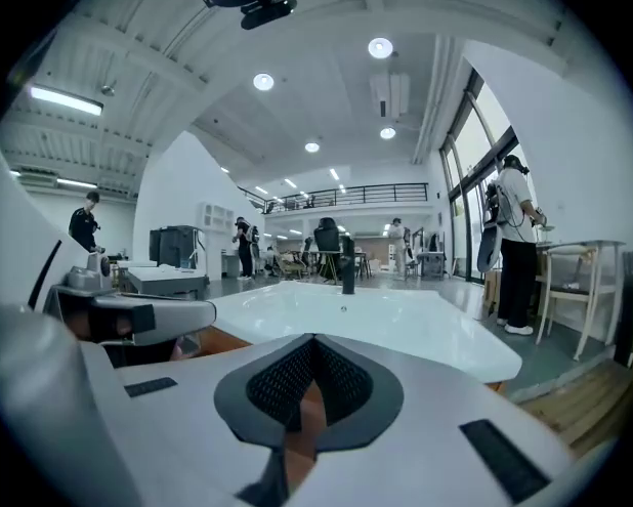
(1) Tell me the distance from the viewpoint to the spot at pixel (267,176).
Solution: I'd estimate 729 cm.
(2) Is the camera closer to the spot at pixel (366,187) than to the spot at pixel (336,119)? Answer yes or no.
Solution: no
(3) How far into the scene is the spot at pixel (305,215), counting from the camera?
Solution: Around 658 cm.
(4) How much deeper does the spot at pixel (305,180) sit in the image than the spot at pixel (373,278)?
Solution: 299 cm more distance.
(5) What's the z-distance of the spot at pixel (445,261) from the camera?
Solution: Roughly 395 cm from the viewpoint.
